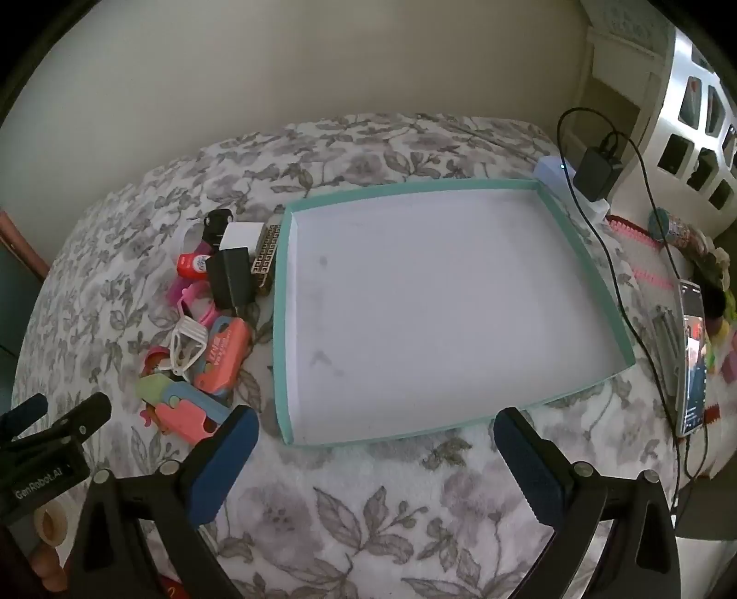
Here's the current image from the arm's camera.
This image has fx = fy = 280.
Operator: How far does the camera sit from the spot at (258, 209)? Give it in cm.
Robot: 30
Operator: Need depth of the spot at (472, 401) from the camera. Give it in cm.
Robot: 19
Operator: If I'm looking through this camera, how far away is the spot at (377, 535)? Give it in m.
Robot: 0.16
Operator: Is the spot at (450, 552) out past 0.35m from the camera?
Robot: no
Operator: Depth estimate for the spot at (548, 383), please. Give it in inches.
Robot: 7
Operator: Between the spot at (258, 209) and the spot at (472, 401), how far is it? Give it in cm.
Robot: 31
